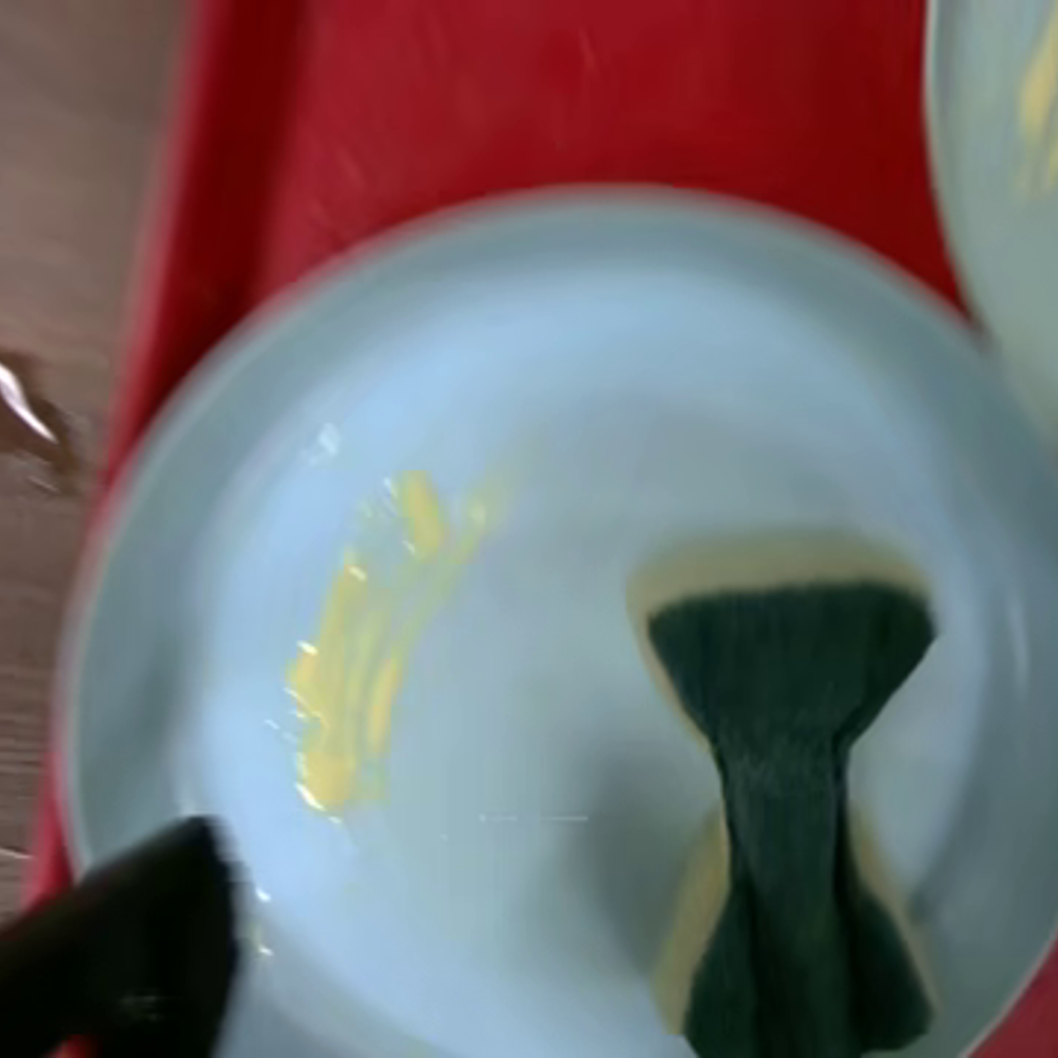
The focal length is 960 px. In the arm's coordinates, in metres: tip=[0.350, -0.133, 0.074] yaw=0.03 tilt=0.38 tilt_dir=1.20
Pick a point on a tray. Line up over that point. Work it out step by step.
Tray: at (368, 107)
Going straight down, the gripper lands at: (594, 656)
Gap right in the image ~ -0.040 m
Gap up in the image ~ 0.100 m
Image right, in the arm's axes = (cos(yaw), sin(yaw)) = (cos(0.03), sin(0.03)) = (1.000, 0.030)
Image up, in the arm's axes = (-sin(yaw), cos(yaw)) = (-0.030, 1.000)
Move = gap right * image right + gap up * image up = -0.040 * (1.000, 0.030) + 0.100 * (-0.030, 1.000) = (-0.043, 0.099) m
Target = tip + move = (0.350, -0.133) + (-0.043, 0.099) = (0.307, -0.034) m
Distance to move = sqrt((-0.043)**2 + 0.099**2) = 0.108 m
Lined up to begin with (within 0.02 m)? 0.108 >= 0.02, so no
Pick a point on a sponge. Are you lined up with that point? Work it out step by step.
Sponge: at (786, 627)
Going straight down, the gripper lands at: (594, 656)
Gap right in the image ~ 0.028 m
Gap up in the image ~ 0.012 m
Image right, in the arm's axes = (cos(yaw), sin(yaw)) = (cos(0.03), sin(0.03)) = (1.000, 0.030)
Image up, in the arm's axes = (-sin(yaw), cos(yaw)) = (-0.030, 1.000)
Move = gap right * image right + gap up * image up = 0.028 * (1.000, 0.030) + 0.012 * (-0.030, 1.000) = (0.028, 0.013) m
Target = tip + move = (0.350, -0.133) + (0.028, 0.013) = (0.378, -0.120) m
Distance to move = sqrt(0.028**2 + 0.013**2) = 0.031 m
Lined up (within 0.02 m)? 0.031 >= 0.02, so no
